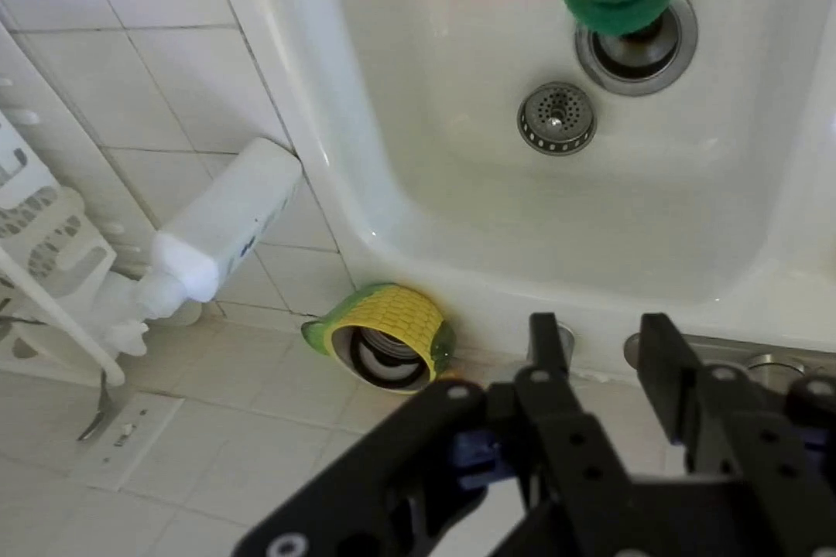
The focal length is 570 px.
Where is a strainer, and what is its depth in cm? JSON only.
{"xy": [555, 118], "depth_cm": 58.7}
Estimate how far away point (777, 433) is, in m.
0.10
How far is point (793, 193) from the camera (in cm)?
40.9
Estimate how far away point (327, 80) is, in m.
0.45
